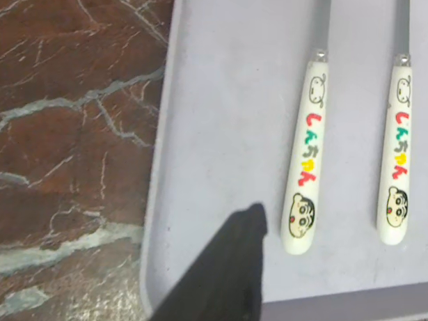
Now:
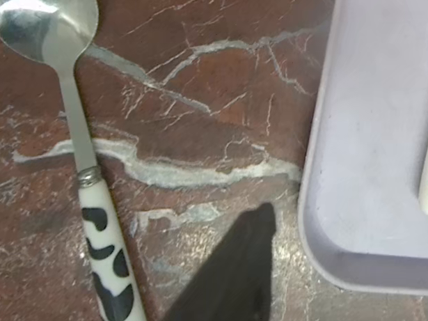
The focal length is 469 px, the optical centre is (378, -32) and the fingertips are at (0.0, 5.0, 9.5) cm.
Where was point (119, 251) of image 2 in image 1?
out of view
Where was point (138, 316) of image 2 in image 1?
out of view
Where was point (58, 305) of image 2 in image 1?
out of view
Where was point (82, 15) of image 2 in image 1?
out of view
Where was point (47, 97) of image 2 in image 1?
out of view
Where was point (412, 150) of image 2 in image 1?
[271, 188]
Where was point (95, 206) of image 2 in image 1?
out of view
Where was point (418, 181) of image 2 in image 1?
[279, 220]
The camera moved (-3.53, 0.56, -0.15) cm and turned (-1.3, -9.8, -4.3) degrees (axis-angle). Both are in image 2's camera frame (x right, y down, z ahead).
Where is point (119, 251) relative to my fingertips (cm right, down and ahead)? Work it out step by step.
Match in image 1: out of view, so can't triangulate
Estimated depth: about 19.1 cm
Right of the camera: about -10.6 cm
Down from the camera: about 10.8 cm
From the fingertips = (right, down, depth) - fingertips = (-10.6, 10.8, 19.1) - (0.0, 5.0, 9.5) = (-10.6, 5.8, 9.6) cm
Would closing now pinch that exact spot? no
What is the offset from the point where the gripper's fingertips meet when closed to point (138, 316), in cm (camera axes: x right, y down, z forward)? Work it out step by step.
Match in image 1: out of view, so can't triangulate
Estimated depth: about 19.1 cm
Right of the camera: about -9.8 cm
Down from the camera: about 13.3 cm
From the fingertips = (right, down, depth) - fingertips = (-9.8, 13.3, 19.1) - (0.0, 5.0, 9.5) = (-9.8, 8.3, 9.6) cm
Would closing now pinch that exact spot? no
